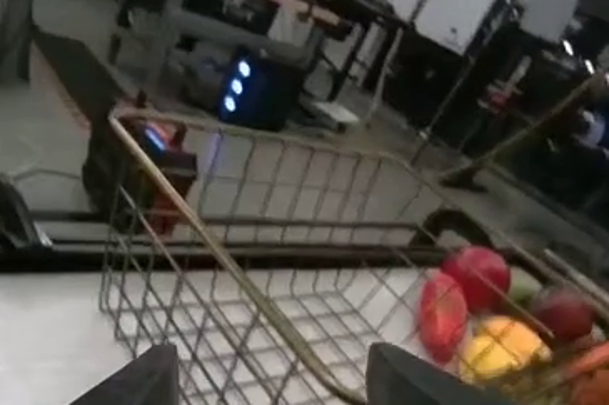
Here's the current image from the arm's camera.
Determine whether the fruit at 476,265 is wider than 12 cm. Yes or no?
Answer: no
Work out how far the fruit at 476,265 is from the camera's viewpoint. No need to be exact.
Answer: Around 56 cm.
